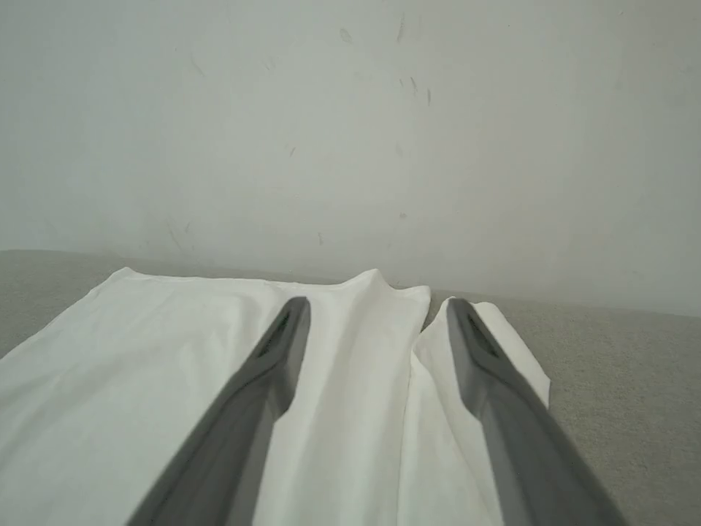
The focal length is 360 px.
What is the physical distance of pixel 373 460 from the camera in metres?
0.214

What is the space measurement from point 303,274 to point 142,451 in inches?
14.96

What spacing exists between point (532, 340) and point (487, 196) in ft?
0.673

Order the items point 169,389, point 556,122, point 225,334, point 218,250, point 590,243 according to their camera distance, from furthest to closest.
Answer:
point 218,250 → point 590,243 → point 556,122 → point 225,334 → point 169,389

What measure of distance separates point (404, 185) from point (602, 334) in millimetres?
283

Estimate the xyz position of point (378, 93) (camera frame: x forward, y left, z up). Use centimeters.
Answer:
(42.3, -3.3, 20.1)

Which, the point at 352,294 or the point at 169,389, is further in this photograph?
the point at 352,294

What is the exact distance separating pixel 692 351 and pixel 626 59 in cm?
29.6

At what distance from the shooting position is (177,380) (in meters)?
0.278

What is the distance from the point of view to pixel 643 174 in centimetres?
38.6

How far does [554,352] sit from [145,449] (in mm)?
314

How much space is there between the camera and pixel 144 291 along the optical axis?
397 millimetres

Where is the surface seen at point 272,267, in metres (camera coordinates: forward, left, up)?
(0.601, 0.127, -0.006)

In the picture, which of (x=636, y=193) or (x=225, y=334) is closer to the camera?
(x=225, y=334)

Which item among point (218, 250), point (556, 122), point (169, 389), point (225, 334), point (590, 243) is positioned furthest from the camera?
point (218, 250)

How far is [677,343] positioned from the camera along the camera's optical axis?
0.312 meters

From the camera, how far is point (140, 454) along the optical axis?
228mm

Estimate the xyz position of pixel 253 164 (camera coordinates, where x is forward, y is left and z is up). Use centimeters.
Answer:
(51.8, 13.6, 13.9)

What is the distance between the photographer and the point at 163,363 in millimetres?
296

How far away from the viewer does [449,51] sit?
15.01 inches

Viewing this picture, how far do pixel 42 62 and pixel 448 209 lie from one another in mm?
611

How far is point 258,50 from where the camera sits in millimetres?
436

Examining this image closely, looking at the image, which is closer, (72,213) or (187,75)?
(187,75)
